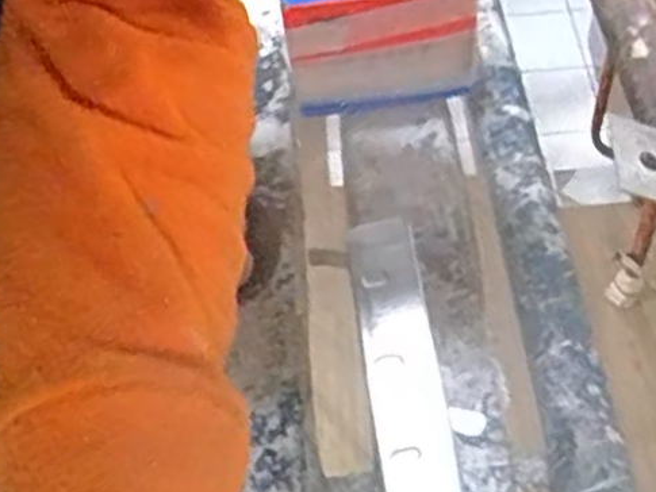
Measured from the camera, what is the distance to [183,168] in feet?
0.864

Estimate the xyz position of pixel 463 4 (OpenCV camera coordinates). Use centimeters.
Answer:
(8.3, -14.8, 55.7)

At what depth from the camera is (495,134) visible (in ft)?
1.996

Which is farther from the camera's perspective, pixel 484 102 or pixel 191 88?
pixel 484 102

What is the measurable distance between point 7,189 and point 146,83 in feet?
0.170

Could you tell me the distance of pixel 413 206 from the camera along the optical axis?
584 millimetres

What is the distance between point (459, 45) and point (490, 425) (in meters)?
0.251

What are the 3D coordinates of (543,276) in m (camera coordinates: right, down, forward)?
(0.129, 0.018, 0.541)

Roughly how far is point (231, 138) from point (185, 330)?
0.077 meters

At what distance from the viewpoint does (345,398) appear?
1.694 ft

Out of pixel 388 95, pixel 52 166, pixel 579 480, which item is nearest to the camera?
pixel 52 166

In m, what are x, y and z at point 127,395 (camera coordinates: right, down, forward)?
(-0.045, 0.034, 0.214)

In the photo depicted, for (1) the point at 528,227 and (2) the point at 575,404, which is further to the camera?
(1) the point at 528,227

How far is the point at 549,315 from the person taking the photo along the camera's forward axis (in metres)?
0.523

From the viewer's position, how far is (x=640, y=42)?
25.19 inches

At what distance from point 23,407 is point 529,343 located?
35.3 centimetres

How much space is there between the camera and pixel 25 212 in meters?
0.266

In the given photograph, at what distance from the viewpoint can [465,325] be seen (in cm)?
51.9

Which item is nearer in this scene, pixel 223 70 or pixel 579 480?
pixel 223 70

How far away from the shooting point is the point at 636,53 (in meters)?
0.641

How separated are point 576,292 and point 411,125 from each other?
166 millimetres

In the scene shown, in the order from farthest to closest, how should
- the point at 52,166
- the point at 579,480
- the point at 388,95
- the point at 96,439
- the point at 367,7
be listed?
the point at 388,95
the point at 367,7
the point at 579,480
the point at 52,166
the point at 96,439

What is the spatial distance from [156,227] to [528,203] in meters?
0.369
